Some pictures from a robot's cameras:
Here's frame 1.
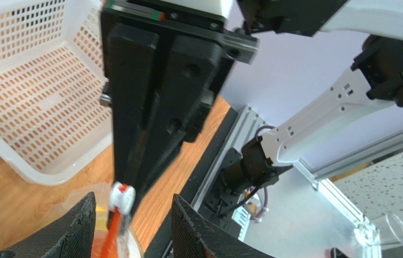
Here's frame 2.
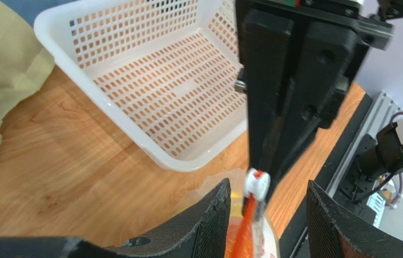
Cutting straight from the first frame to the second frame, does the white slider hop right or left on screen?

right

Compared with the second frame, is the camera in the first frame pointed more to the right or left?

right

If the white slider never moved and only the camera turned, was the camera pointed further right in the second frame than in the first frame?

no

